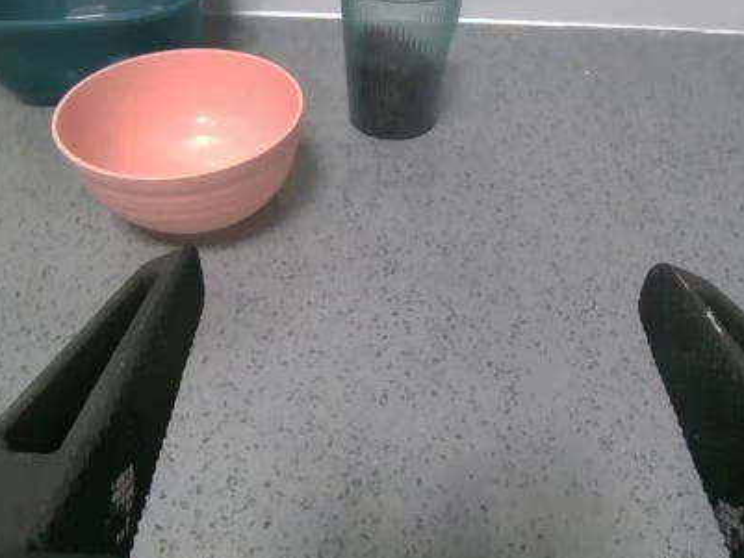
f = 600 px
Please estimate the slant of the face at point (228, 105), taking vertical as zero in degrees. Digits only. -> 22
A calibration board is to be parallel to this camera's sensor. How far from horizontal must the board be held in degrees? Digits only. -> 45
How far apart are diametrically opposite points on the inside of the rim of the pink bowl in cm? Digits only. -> 13.8
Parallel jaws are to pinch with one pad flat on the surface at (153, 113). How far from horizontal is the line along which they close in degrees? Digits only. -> 17
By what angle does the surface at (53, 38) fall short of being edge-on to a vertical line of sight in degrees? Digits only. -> 21
